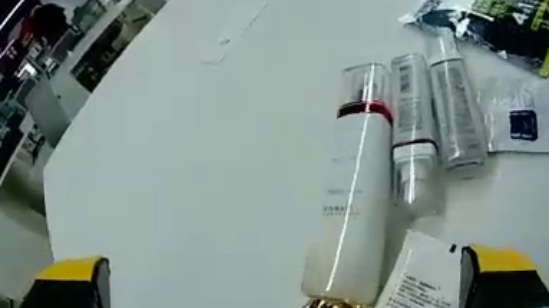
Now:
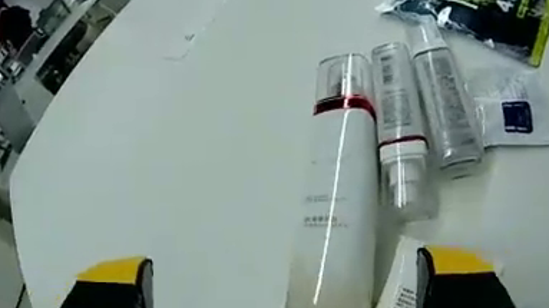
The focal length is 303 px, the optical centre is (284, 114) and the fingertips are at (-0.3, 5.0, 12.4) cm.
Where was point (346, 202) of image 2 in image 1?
[363, 195]
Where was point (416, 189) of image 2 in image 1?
[425, 187]
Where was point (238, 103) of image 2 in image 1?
[269, 106]
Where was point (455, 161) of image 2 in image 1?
[460, 163]
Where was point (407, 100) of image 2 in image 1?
[421, 107]
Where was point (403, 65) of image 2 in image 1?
[420, 74]
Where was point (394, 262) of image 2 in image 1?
[401, 253]
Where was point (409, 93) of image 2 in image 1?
[423, 101]
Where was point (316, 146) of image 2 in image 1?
[337, 146]
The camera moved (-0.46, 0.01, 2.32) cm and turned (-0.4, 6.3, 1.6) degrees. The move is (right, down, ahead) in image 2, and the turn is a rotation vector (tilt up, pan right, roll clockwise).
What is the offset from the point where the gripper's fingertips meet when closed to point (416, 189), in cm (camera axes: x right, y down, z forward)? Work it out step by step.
Same point in image 1: (425, 187)
Lens distortion: too large to triangulate
Depth: about 14.7 cm
Right of the camera: about 7.0 cm
Down from the camera: about 4.0 cm
From the fingertips = (right, down, depth) - fingertips = (7.0, 4.0, 14.7) - (-0.3, 5.0, 12.4) = (7.3, -1.0, 2.3) cm
If I closed now, would that point be between the fingertips? no
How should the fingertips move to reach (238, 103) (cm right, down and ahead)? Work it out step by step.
Same point in image 1: (269, 106)
Lens distortion: small
With the camera's turn undone = (269, 106) rotated by (0.4, -6.3, -1.6) degrees = (235, 105)
Parallax in x = 235 - 238 = -3 px, too small to triangulate
Depth: about 28.4 cm
Right of the camera = (x - centre x) * depth / focal length = (238 - 284) * 28.4 / 303 = -4.3 cm
Down from the camera = (y - centre y) * depth / focal length = (103 - 114) * 28.4 / 303 = -1.0 cm
From the fingertips = (right, down, depth) - fingertips = (-4.3, -1.0, 28.4) - (-0.3, 5.0, 12.4) = (-4.0, -6.0, 16.0) cm
If I closed now, would that point be between the fingertips? no
